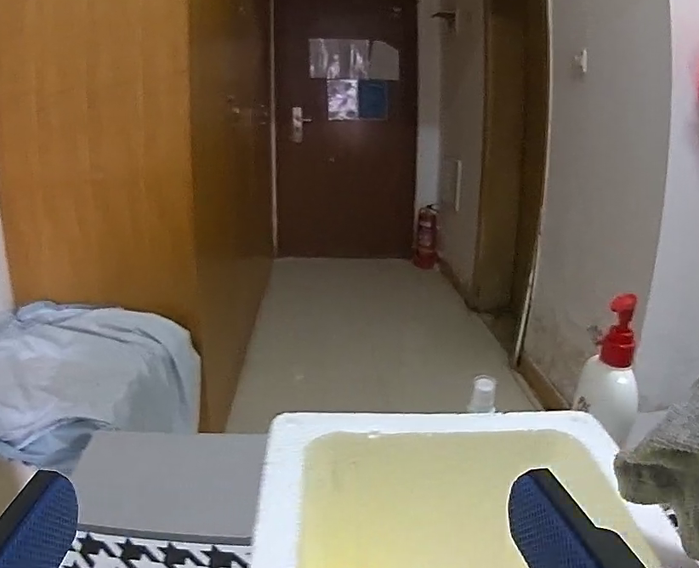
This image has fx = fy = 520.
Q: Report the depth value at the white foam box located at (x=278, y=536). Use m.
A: Estimated at 0.181 meters.
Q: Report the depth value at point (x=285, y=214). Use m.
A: Estimated at 3.857 meters.
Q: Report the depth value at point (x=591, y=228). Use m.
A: Estimated at 1.683 meters.
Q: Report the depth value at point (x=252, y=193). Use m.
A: Estimated at 2.523 meters.
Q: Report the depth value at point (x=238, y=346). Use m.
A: Estimated at 2.069 meters.
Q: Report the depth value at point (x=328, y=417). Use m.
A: Estimated at 0.263 meters.
